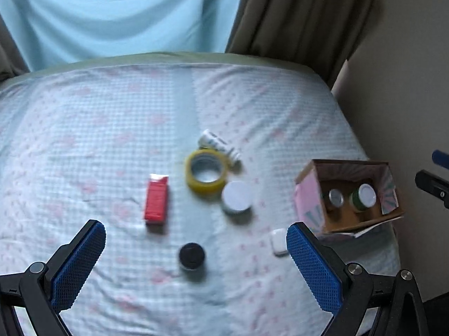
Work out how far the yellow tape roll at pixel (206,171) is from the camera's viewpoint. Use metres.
0.533 m
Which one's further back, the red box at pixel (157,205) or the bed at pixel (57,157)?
The bed
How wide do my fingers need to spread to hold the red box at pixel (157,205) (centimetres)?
4.6 cm
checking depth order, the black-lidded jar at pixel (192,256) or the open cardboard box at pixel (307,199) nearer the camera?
The black-lidded jar
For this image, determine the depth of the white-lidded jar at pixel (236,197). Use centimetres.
46.5 cm
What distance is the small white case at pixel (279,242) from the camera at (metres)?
0.439 m
